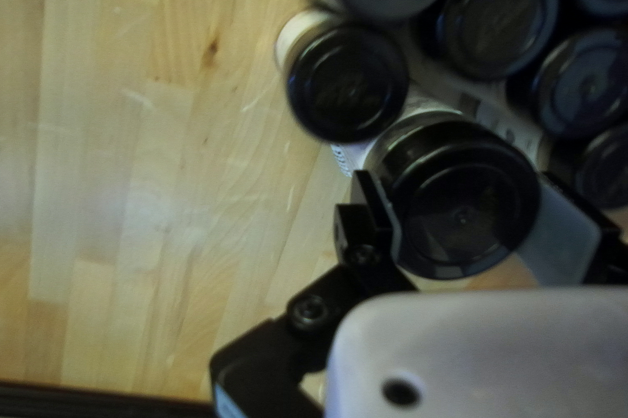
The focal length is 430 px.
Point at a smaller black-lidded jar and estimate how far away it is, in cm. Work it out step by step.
Location: (483, 29)
Opposite edges: (415, 29), (553, 29)
Span in pixels = 553 − 415 = 138 px
Actual span ≈ 4.7 cm
Depth = focal length × actual span / span in pixels = 430 × 4.7 / 138 = 14.6 cm
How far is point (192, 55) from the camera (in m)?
0.24
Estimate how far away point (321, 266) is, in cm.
32.4
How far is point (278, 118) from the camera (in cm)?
26.7
